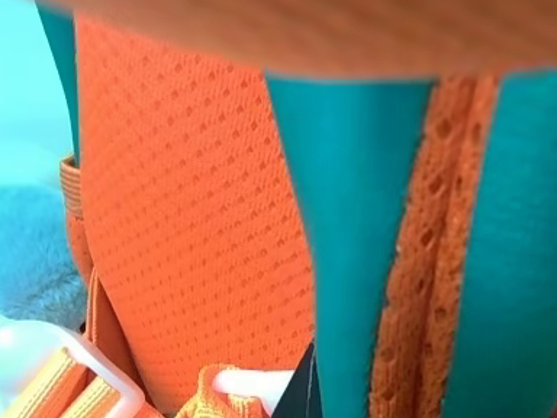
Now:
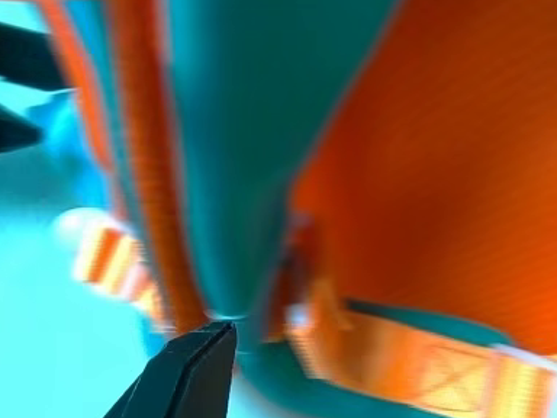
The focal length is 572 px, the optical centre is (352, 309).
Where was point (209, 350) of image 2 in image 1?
on the gripper
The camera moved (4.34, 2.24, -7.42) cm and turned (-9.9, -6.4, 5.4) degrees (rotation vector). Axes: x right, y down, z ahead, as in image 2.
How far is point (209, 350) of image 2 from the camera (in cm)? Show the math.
In image 1: it moves with the camera, so can't triangulate
Estimated depth ≈ 11.1 cm
